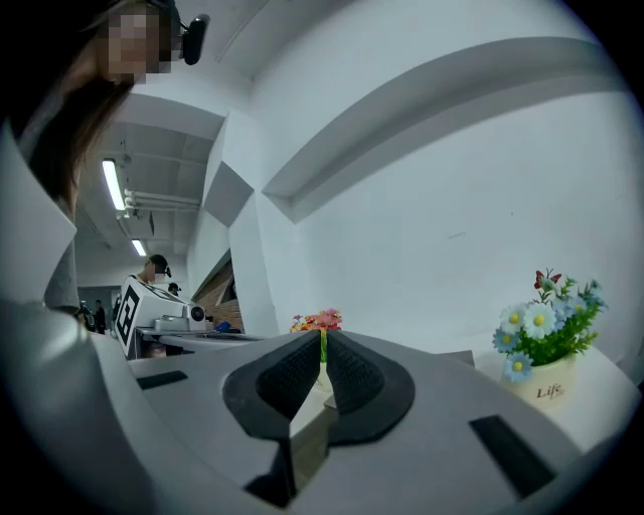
[request] How far would I have to move to get from the surface at column 447, row 177 to the surface at column 358, row 277 in a straight line?
[reply] Around 0.420 m, point to point.
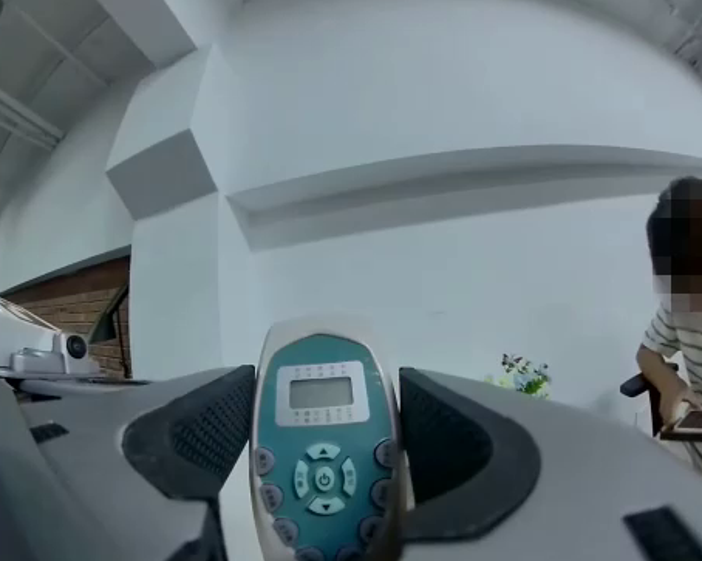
[request] How far would I have to move to get from the surface at column 276, row 333 to the surface at column 243, row 348 in a straight line?
[reply] Around 0.631 m, point to point.
